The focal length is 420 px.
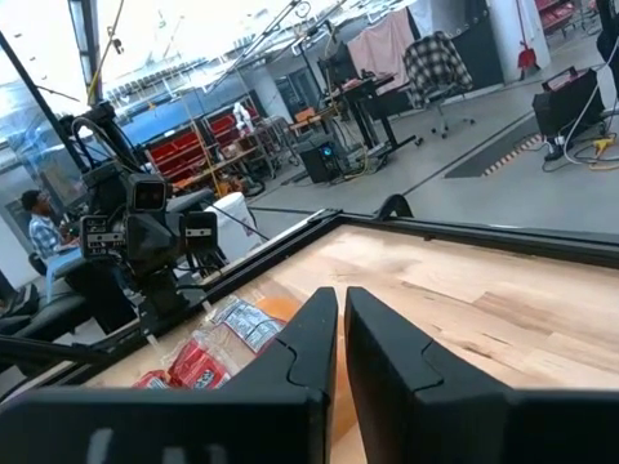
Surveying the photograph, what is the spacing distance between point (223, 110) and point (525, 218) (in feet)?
12.87

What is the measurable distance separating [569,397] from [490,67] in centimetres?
604.7

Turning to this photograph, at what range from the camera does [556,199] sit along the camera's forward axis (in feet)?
9.09

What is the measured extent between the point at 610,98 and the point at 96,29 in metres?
4.39

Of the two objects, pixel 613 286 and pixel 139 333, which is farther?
pixel 139 333

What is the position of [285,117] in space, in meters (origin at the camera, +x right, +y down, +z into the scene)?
(-0.316, -1.506, 5.584)

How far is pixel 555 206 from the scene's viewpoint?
8.817 ft

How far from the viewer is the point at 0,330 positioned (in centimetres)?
96.4

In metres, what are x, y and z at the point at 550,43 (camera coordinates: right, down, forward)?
(2.860, -2.249, 5.052)

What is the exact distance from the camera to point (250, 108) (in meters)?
5.46

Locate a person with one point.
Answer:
(41, 226)

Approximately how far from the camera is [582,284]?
383 mm

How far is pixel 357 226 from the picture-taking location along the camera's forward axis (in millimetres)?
809

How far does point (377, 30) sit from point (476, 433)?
6.05 meters

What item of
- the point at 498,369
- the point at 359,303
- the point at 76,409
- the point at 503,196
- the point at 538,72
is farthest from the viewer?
the point at 538,72

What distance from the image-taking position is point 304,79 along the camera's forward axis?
5552mm

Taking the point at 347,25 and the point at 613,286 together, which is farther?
the point at 347,25

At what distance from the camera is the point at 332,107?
5473 millimetres
